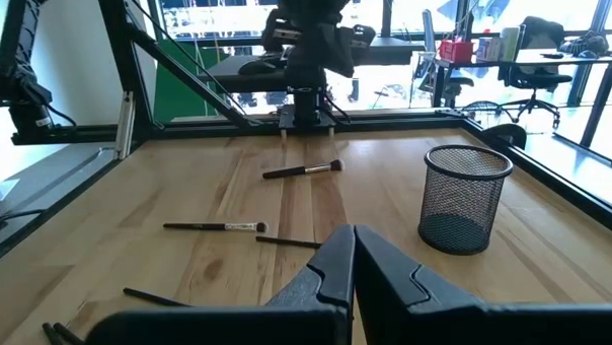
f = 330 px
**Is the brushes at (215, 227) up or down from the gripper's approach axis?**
down

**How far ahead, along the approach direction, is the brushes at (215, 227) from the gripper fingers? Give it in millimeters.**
273

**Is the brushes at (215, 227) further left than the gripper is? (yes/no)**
Yes.

